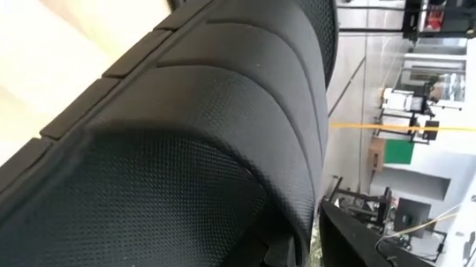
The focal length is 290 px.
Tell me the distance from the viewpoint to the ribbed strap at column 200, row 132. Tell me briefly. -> The camera is 7.3 cm from the ribbed strap at column 200, row 132.
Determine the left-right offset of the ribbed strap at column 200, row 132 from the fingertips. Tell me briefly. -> 3.1 cm left, more or less.
